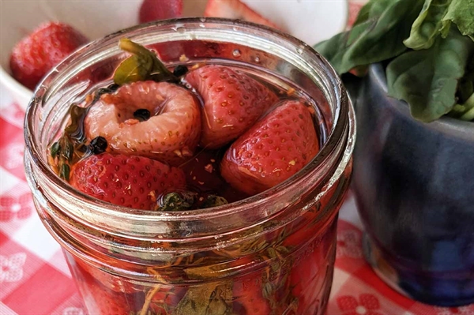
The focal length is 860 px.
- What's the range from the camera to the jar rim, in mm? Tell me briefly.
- It's about 187 mm away.
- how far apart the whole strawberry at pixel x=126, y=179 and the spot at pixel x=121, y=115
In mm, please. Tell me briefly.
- Around 25 mm, point to point.
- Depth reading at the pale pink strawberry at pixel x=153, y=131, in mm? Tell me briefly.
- Its depth is about 213 mm.
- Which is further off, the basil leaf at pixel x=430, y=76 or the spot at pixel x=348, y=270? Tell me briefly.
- That would be the spot at pixel x=348, y=270.
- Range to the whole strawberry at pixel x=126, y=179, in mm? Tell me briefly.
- It's about 205 mm away.
